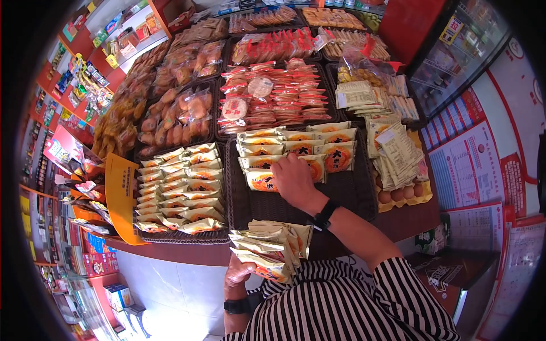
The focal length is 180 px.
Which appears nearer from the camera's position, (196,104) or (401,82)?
(196,104)

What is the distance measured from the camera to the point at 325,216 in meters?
0.33

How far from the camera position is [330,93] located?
0.53m

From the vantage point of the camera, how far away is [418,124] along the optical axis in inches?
20.56

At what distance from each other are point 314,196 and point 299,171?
6.3 cm

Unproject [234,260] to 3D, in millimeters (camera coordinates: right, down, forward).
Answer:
(-108, 183, 328)

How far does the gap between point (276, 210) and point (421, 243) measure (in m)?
1.44

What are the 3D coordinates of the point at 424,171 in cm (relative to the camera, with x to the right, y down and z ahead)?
(48.6, -1.1, 46.8)

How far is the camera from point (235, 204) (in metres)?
0.44

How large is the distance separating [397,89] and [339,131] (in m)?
0.41

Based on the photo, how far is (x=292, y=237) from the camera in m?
0.32

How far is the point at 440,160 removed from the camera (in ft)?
3.35

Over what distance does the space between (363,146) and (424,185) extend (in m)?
0.31

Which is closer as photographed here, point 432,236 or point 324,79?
point 324,79

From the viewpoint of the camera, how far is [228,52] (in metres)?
0.60

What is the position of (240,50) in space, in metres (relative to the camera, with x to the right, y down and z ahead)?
(-0.187, -0.509, 0.568)

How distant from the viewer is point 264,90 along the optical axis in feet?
1.60

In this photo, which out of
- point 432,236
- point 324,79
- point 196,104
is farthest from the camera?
point 432,236

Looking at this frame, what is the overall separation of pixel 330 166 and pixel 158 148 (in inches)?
24.18

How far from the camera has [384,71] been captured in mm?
501

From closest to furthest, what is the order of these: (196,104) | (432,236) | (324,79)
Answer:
1. (196,104)
2. (324,79)
3. (432,236)

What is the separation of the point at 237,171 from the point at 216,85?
355 millimetres
